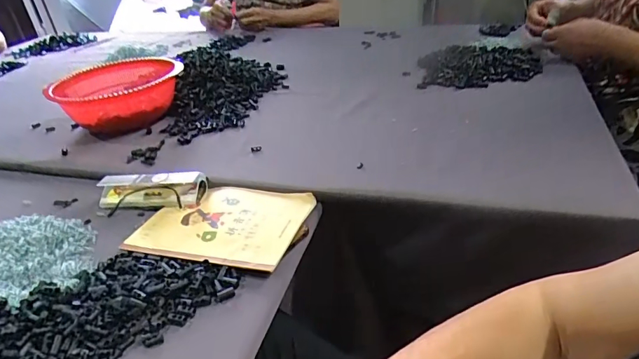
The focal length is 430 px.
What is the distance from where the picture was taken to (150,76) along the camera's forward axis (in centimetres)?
96.7

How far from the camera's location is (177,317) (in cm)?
43.6

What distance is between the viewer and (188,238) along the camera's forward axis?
1.762 feet

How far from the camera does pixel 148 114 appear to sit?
0.807 m

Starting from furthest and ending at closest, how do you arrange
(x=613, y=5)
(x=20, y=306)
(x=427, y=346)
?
1. (x=613, y=5)
2. (x=20, y=306)
3. (x=427, y=346)

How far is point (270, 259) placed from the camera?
1.612ft

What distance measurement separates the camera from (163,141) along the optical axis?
770 mm

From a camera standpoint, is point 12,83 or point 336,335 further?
point 12,83

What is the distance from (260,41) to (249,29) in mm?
204

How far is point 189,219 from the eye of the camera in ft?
1.870

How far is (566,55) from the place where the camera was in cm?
93.4

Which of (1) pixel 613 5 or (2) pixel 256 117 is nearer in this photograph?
(2) pixel 256 117

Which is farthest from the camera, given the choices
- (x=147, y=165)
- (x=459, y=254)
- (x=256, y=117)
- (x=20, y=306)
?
(x=256, y=117)

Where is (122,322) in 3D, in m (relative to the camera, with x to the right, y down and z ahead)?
(-0.196, 0.142, 0.430)

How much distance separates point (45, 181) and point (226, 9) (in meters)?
0.912

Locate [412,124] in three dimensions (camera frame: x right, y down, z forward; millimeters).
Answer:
(155, -92, 721)

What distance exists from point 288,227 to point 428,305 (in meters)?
0.278

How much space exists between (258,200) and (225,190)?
0.056m

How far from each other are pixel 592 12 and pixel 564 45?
18.8 centimetres

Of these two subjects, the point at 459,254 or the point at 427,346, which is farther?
the point at 459,254

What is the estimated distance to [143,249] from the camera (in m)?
0.528

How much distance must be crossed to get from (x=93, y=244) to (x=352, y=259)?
0.354 metres

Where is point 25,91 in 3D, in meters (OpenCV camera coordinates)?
(-0.807, -0.241, 1.186)
